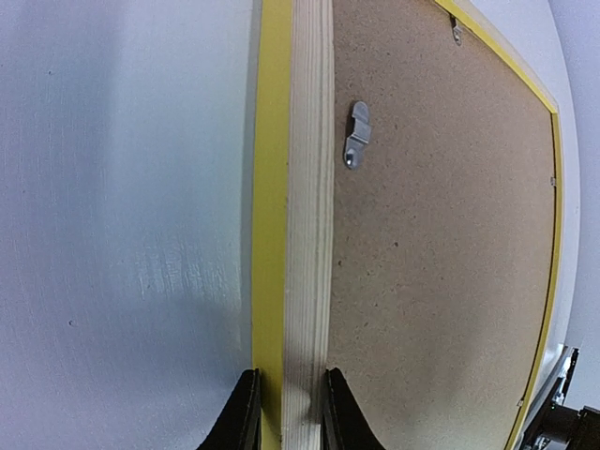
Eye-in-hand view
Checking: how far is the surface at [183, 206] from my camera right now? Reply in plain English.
It's about 3.3 in away.

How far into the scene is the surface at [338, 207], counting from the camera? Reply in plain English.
Estimated at 4.3 in.

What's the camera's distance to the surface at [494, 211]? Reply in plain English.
The depth is 6.8 in.

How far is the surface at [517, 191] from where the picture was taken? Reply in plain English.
Around 7.6 in.

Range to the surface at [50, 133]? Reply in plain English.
It's roughly 2.5 in from the lens.

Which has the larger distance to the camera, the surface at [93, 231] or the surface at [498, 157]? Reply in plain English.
That would be the surface at [498, 157].

